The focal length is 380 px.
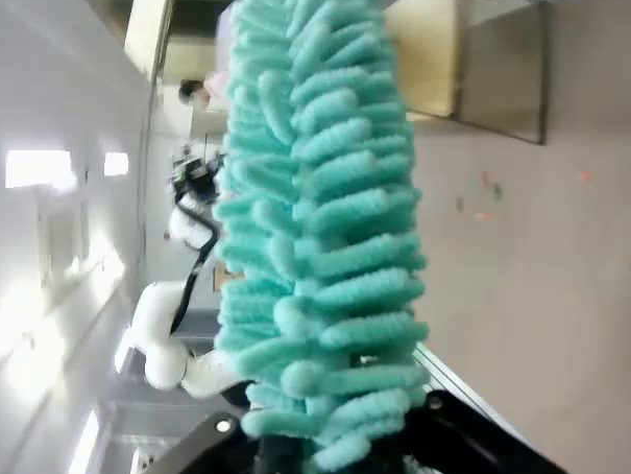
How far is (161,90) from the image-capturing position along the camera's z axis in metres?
5.356

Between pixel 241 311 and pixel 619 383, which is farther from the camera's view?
pixel 619 383

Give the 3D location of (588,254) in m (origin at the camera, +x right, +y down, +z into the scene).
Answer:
(0.308, 0.017, 0.343)

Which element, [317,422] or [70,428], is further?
[70,428]

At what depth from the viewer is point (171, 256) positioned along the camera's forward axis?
5785 mm

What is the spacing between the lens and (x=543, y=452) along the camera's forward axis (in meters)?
0.361

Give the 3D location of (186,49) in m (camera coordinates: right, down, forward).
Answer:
(-2.118, -3.088, 5.389)

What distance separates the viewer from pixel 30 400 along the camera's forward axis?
6.297 ft

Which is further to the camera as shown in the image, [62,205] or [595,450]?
[62,205]

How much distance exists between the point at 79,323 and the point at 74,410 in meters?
0.843

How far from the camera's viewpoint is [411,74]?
44.4cm

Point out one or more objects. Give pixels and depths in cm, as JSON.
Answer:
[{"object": "teal duster", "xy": [318, 238], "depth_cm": 10.7}]

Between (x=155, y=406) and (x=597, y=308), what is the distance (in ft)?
14.572

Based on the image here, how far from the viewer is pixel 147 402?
3728 mm

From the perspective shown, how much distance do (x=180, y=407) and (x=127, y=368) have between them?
92.7 centimetres

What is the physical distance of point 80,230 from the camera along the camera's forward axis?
10.135 ft

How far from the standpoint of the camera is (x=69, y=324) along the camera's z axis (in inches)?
109.60

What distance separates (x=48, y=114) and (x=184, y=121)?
3491 millimetres
